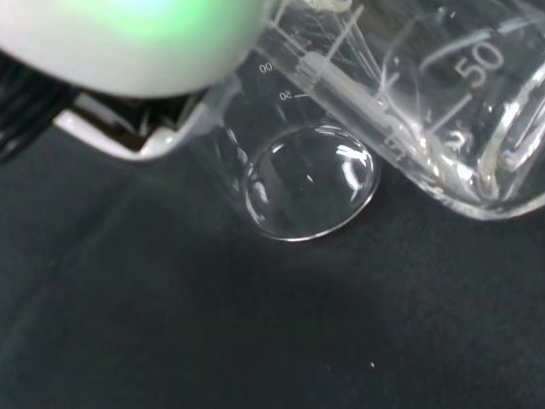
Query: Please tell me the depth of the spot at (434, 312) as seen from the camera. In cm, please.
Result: 18.7cm.
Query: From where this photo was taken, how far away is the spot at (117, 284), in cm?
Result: It's roughly 24.4cm from the lens.
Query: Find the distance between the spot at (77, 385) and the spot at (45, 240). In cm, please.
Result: 8.0cm
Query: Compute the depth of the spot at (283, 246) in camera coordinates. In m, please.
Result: That's 0.223m.
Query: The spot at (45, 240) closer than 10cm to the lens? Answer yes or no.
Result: No.
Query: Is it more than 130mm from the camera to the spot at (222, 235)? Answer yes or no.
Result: Yes.
